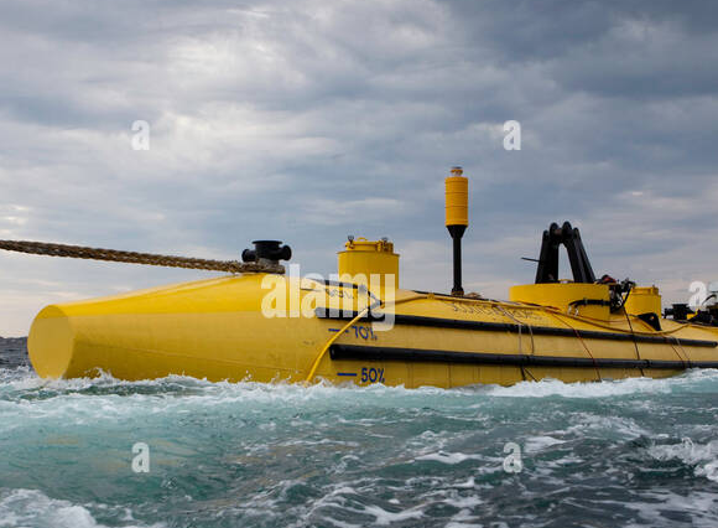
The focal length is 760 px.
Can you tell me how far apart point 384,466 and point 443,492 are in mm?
1154

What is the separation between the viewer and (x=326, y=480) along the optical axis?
7018 millimetres

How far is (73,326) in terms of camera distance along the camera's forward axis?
510 inches

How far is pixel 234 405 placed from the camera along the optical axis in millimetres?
11770

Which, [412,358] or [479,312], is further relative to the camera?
[479,312]

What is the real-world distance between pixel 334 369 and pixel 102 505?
9.01m

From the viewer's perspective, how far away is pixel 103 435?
895 centimetres

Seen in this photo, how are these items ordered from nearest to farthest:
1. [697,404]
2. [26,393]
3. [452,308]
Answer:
[26,393]
[697,404]
[452,308]

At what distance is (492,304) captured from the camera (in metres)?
21.5

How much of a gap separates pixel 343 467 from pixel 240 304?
25.5 feet

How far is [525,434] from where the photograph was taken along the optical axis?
10.1 metres

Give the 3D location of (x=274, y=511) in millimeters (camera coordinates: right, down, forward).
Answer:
(-700, 2040, 6028)

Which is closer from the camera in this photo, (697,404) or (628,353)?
(697,404)

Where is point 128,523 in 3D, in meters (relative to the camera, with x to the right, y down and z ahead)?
(-1.82, 2.05, 5.71)

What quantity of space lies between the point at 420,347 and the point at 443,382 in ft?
3.20

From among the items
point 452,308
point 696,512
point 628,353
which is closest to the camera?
point 696,512

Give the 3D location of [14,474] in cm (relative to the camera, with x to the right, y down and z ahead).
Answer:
(-332, 202, 698)

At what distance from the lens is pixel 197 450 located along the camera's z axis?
27.8ft

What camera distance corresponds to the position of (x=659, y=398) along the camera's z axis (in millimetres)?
17045

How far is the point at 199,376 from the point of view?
13.9 metres

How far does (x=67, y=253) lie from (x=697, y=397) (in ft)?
45.5

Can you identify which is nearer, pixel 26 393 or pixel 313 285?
pixel 26 393

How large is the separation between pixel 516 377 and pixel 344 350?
5951 millimetres
